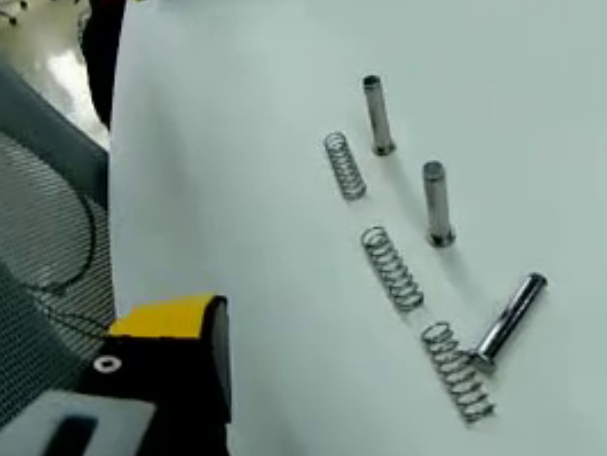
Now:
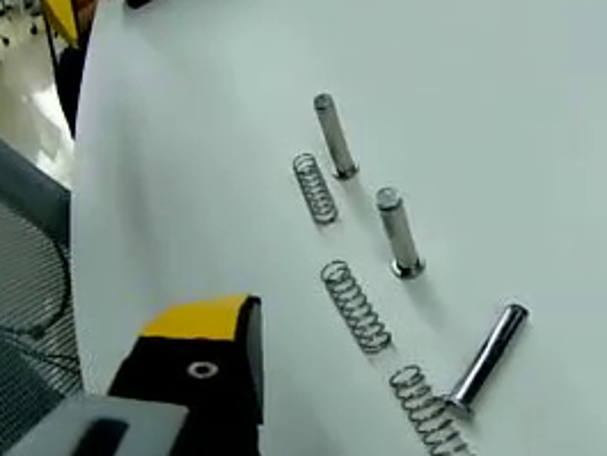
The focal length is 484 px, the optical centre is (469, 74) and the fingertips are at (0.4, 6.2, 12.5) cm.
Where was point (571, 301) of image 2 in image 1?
[587, 275]
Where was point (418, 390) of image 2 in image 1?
[446, 345]
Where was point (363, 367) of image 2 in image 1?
[396, 324]
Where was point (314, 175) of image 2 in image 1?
[344, 152]
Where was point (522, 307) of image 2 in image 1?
[542, 277]
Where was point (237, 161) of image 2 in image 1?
[273, 134]
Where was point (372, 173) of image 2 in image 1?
[407, 150]
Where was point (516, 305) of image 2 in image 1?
[536, 275]
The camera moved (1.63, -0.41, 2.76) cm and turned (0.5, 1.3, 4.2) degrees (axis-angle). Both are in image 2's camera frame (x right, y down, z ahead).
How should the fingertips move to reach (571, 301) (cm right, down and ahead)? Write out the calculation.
Match in image 1: (587, 275)
Lens distortion: too large to triangulate
Depth ≈ 21.4 cm
Right of the camera ≈ 5.0 cm
Down from the camera ≈ 11.0 cm
Offset = (right, down, depth) − fingertips = (5.0, 11.0, 21.4) − (0.4, 6.2, 12.5) = (4.6, 4.8, 8.9) cm
If I closed now, would that point be between the fingertips? no
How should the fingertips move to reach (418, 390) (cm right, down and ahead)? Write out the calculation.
Match in image 1: (446, 345)
Lens distortion: too large to triangulate
Depth ≈ 17.9 cm
Right of the camera ≈ -2.2 cm
Down from the camera ≈ 13.9 cm
Offset = (right, down, depth) − fingertips = (-2.2, 13.9, 17.9) − (0.4, 6.2, 12.5) = (-2.6, 7.7, 5.4) cm
If I closed now, would that point be between the fingertips? no
